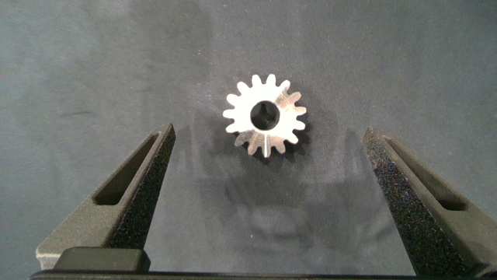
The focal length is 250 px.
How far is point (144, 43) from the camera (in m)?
0.152
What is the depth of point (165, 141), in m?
0.113
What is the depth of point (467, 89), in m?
0.157
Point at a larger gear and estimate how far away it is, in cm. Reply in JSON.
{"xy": [266, 93], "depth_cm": 13.1}
